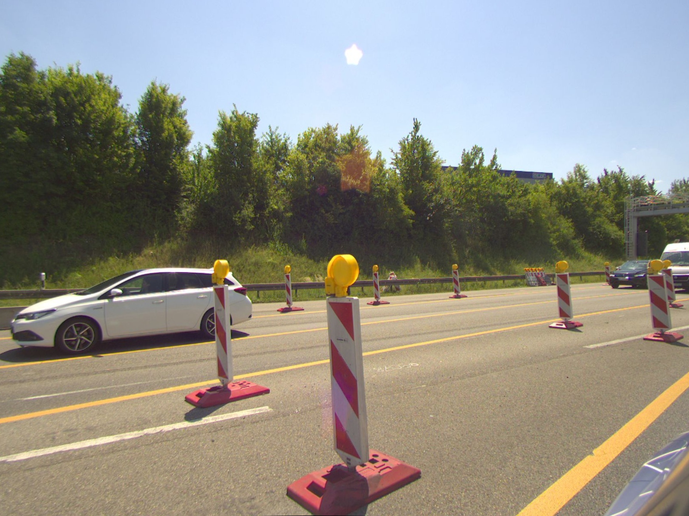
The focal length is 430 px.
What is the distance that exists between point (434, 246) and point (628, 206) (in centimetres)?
3521

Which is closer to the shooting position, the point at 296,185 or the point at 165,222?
the point at 165,222

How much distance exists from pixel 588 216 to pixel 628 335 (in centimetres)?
4601

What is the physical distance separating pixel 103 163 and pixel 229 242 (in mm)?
8045

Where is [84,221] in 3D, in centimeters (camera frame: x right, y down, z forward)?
(-1370, -187, 2162)

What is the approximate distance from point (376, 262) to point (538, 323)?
60.5 feet

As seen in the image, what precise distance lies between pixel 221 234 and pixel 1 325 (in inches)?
629

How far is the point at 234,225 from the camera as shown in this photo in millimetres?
26210

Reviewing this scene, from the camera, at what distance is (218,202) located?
26689 mm

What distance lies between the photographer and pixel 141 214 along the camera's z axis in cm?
2379

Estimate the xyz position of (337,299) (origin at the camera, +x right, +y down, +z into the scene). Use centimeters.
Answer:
(-32, 182, 1937)

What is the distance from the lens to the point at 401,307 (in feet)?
50.6

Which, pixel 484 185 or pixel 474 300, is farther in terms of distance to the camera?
pixel 484 185

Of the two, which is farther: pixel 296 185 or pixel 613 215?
pixel 613 215

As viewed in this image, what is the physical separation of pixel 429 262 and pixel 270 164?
43.4ft

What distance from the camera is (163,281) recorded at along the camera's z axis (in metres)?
8.66

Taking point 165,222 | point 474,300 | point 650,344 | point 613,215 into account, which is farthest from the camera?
point 613,215

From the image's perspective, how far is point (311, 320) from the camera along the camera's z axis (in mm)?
11746

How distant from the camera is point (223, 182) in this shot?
2774 centimetres

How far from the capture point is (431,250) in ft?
109

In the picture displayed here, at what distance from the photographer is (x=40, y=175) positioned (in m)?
19.3

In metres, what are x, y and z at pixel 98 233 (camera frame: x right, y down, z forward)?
(-12.99, -1.23, 21.66)

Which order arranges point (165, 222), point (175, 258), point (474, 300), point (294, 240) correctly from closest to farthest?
point (474, 300)
point (175, 258)
point (165, 222)
point (294, 240)
